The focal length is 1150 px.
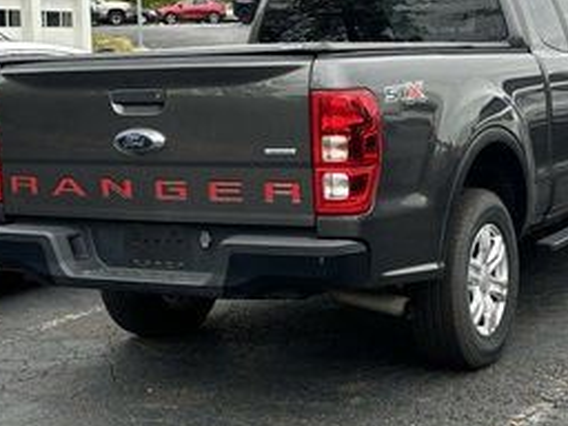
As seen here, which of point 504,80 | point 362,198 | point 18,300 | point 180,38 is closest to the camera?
point 362,198

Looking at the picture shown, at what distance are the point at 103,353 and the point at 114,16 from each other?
52.0m

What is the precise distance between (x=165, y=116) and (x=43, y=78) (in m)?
0.69

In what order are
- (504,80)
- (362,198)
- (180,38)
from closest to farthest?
(362,198), (504,80), (180,38)

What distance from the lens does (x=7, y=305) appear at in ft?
23.2

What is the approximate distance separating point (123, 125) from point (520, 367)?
7.13 ft

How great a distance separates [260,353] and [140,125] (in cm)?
159

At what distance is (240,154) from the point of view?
450cm

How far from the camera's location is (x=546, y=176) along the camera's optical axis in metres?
5.91

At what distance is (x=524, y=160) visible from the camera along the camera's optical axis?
18.3 ft

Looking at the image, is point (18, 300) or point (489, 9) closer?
point (489, 9)

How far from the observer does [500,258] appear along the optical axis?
17.7 feet

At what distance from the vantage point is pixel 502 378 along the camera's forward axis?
5.24m

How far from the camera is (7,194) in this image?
521 centimetres

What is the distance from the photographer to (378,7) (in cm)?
630

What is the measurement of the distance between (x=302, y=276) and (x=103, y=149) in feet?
3.53

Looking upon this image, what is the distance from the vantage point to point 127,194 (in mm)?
4809

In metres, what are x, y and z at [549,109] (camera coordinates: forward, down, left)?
(5.92, -0.53, -1.37)

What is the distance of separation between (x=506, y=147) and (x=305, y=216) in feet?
4.77

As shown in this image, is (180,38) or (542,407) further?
(180,38)

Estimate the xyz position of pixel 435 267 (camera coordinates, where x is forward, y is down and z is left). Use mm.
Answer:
(4796, 227, -635)

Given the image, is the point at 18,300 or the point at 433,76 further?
the point at 18,300

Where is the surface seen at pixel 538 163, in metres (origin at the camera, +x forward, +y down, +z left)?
(5.80, -0.25, -1.29)
